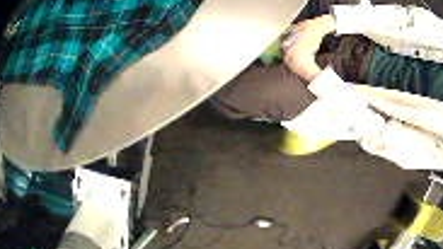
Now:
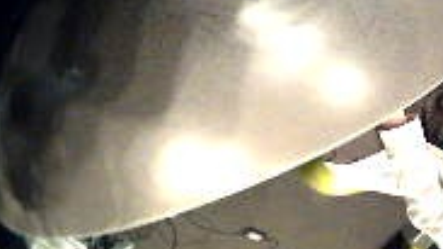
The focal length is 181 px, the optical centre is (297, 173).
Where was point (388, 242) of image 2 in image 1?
[397, 208]
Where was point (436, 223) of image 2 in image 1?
[378, 141]
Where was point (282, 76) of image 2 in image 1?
[203, 62]
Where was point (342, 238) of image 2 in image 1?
[347, 210]
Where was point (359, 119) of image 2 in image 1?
[235, 66]
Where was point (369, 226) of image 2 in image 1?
[369, 192]
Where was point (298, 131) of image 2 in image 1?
[214, 76]
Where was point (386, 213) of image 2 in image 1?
[381, 177]
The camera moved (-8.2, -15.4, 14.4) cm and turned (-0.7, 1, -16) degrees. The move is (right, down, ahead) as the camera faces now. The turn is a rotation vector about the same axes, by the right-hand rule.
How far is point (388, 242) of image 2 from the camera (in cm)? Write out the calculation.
In image 1: (397, 208)
Lens distortion: too large to triangulate
Estimated depth: about 230.8 cm
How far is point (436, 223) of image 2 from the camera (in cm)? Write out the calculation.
In image 1: (378, 141)
Lens distortion: too large to triangulate
Estimated depth: about 36.4 cm
